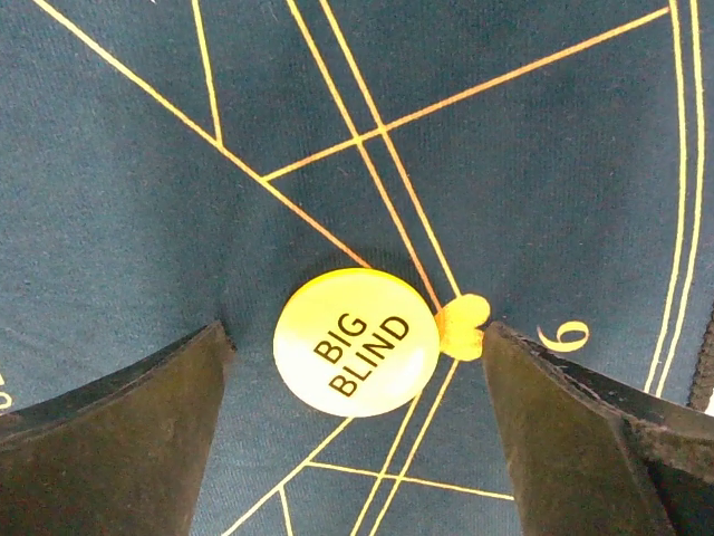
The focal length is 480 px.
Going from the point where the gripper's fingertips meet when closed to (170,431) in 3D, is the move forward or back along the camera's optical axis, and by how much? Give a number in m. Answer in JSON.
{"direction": "back", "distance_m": 0.044}

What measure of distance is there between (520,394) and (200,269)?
0.094m

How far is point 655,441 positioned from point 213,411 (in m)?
0.110

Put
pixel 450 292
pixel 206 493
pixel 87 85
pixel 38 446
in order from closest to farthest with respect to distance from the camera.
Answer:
pixel 38 446 < pixel 87 85 < pixel 450 292 < pixel 206 493

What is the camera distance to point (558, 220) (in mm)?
137

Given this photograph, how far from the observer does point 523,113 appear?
0.126 metres

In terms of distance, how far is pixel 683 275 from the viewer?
145 mm

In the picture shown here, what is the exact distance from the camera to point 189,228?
13.6 cm

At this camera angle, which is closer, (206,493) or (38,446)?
(38,446)

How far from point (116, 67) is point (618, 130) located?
0.131m

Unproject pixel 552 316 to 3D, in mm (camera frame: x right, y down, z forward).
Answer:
(61, 15, 149)

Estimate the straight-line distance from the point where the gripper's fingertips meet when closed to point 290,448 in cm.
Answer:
5.1

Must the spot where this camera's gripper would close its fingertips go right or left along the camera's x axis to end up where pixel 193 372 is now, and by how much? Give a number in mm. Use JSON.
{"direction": "left", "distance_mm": 40}

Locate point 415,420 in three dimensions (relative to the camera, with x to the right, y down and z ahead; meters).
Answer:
(0.020, 0.052, 0.163)

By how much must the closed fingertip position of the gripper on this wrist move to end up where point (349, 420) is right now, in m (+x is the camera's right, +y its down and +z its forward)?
(-0.001, 0.032, 0.014)

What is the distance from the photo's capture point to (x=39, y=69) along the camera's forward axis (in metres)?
0.120

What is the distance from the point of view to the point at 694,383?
16.0 cm

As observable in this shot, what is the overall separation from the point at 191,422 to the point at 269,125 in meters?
0.077

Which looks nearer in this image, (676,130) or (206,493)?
(676,130)

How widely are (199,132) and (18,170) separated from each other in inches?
2.00

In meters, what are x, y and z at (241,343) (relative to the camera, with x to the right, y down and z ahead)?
(-0.036, 0.024, 0.150)

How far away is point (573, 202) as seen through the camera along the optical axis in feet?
0.444

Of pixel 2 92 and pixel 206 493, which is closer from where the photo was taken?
pixel 2 92

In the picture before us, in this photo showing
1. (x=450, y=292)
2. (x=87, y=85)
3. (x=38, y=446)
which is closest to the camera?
(x=38, y=446)

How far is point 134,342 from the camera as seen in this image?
15.0cm

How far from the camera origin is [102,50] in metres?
0.118
